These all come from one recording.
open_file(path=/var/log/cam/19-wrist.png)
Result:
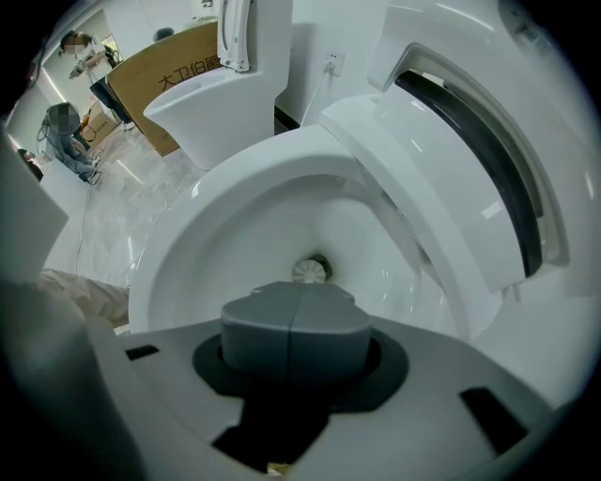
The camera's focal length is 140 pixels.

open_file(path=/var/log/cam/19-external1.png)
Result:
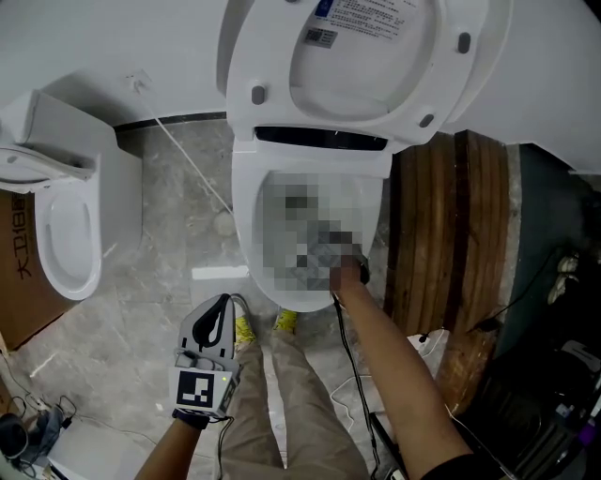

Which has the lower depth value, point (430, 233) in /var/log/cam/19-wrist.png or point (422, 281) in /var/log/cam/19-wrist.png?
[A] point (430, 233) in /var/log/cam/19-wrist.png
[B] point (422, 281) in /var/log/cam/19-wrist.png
A
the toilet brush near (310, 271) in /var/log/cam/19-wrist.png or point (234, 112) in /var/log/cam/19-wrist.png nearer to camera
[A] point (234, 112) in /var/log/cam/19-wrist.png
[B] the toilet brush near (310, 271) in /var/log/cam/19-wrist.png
B
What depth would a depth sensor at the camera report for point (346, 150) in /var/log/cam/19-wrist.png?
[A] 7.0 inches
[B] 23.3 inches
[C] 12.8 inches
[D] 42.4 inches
A
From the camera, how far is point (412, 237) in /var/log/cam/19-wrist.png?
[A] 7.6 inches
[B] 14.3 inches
A
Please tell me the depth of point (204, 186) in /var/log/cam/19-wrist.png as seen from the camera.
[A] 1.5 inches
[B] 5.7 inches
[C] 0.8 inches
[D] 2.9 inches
B
